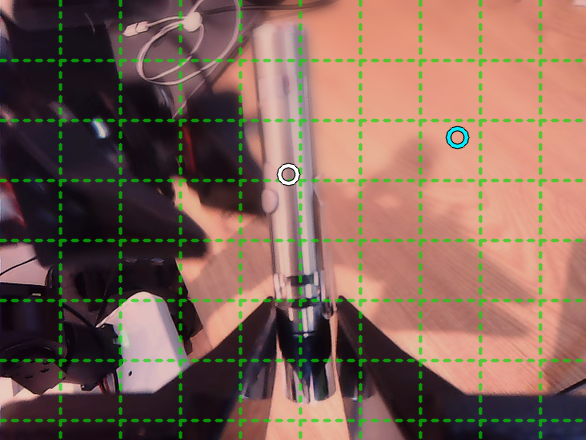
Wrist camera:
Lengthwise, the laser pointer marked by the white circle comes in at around 4.2 in.
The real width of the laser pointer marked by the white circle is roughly 0.6 in.
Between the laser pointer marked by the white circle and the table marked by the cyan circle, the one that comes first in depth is the laser pointer.
